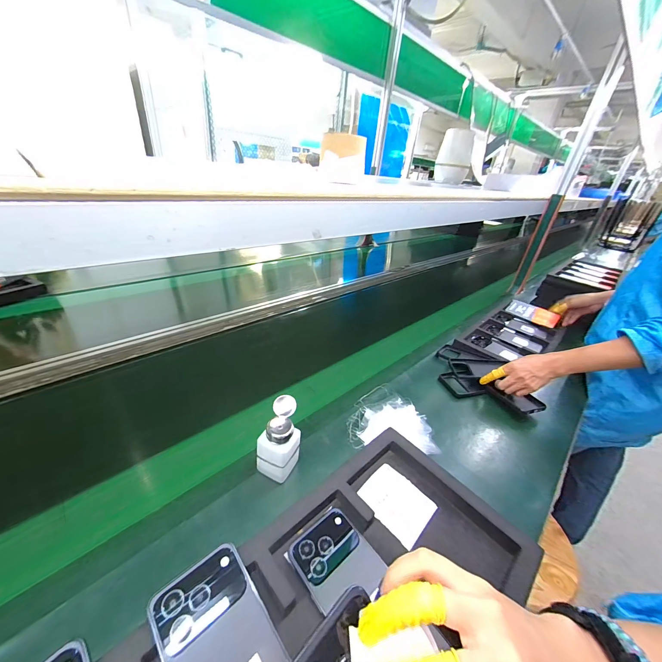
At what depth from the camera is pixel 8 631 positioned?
29.0 centimetres

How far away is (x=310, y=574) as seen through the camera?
0.288 m

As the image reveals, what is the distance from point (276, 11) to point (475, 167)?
68.99 inches

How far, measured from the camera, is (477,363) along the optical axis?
74.7cm

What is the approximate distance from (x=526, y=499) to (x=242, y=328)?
765 mm

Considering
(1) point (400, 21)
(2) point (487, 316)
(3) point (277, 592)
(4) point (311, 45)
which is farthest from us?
(4) point (311, 45)

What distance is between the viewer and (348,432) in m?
0.538

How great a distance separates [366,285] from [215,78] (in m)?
1.740

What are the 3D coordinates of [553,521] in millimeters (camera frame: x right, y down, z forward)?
(575, 492, 734)

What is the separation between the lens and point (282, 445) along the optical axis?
1.356ft

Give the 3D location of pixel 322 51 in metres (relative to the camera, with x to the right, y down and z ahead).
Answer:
(-0.050, -1.669, 1.701)

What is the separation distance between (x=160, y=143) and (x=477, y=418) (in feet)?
8.263

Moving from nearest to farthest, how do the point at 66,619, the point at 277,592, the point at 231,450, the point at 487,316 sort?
1. the point at 277,592
2. the point at 66,619
3. the point at 231,450
4. the point at 487,316

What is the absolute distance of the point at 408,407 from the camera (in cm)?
56.8

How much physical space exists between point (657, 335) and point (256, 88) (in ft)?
7.687

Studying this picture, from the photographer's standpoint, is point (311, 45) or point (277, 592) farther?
point (311, 45)

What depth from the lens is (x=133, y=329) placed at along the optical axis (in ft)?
7.117

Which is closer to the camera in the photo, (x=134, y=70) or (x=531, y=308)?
(x=531, y=308)

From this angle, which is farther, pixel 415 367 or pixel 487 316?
pixel 487 316

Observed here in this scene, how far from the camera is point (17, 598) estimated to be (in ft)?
1.017

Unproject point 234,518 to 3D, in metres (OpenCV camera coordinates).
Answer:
(-0.136, 0.265, 0.402)

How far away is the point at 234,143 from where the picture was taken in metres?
2.067

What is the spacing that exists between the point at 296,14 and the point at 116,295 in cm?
209.9
